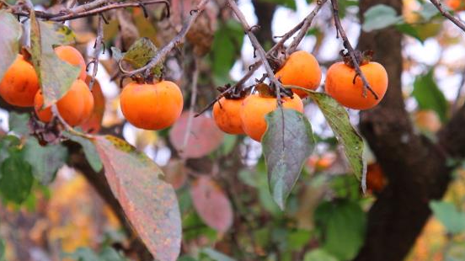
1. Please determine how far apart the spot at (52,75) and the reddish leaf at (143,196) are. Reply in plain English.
Just about 135 mm.
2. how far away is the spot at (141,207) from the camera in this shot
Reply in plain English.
It's roughly 943 mm from the lens.
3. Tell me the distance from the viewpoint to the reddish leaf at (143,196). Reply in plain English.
946 mm from the camera.
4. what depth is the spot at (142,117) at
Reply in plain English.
It's roughly 1037 mm from the lens.
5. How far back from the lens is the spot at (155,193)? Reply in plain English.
The spot at (155,193) sits about 951 mm away.
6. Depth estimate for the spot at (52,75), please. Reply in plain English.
908 mm from the camera.
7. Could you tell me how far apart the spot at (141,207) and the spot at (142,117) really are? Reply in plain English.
They're about 125 mm apart.
